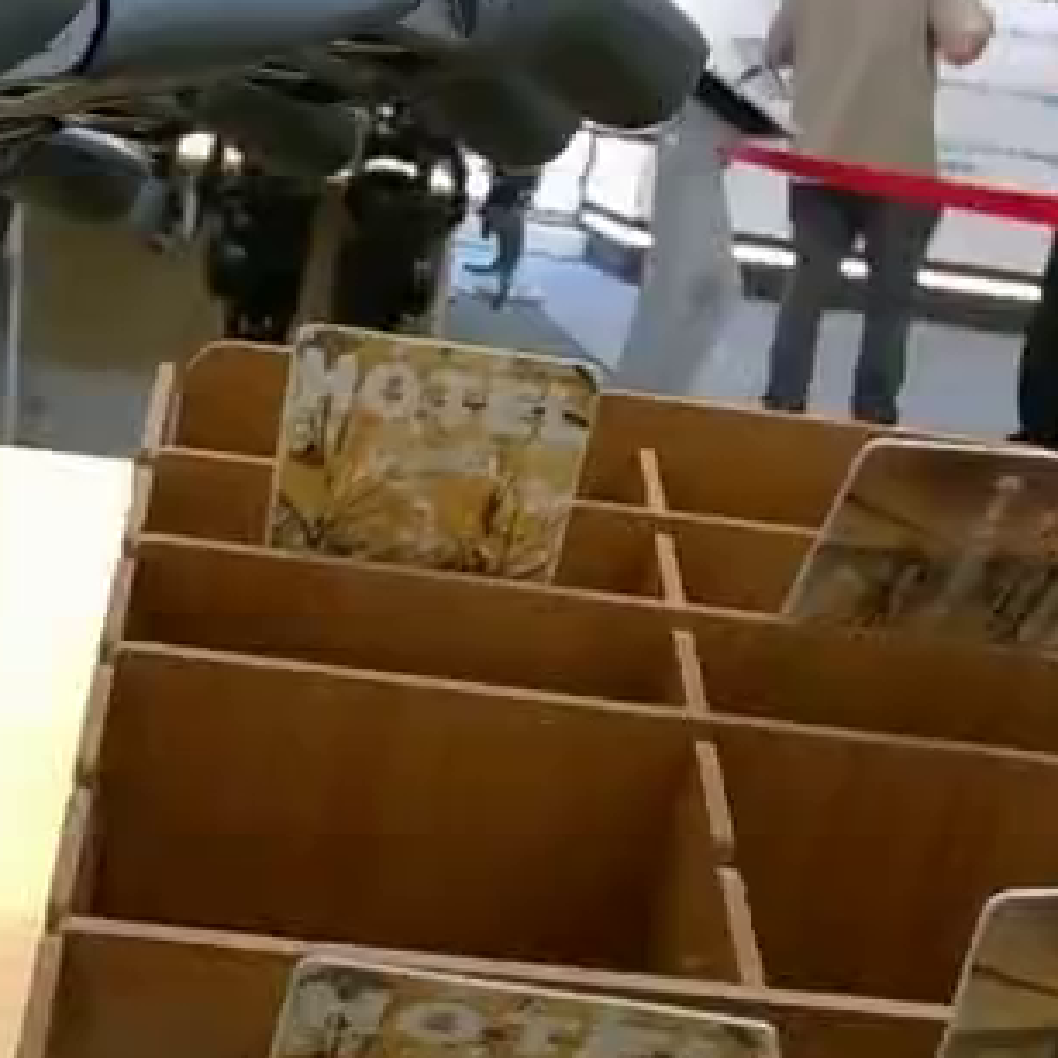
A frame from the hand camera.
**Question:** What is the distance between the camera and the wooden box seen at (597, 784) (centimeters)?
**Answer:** 20.3 centimeters

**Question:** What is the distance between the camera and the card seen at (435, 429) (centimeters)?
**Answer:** 21.5 centimeters

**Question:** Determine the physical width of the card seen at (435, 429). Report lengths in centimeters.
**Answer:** 4.5 centimeters

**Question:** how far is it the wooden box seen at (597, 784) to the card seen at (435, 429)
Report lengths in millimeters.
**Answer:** 55 millimeters

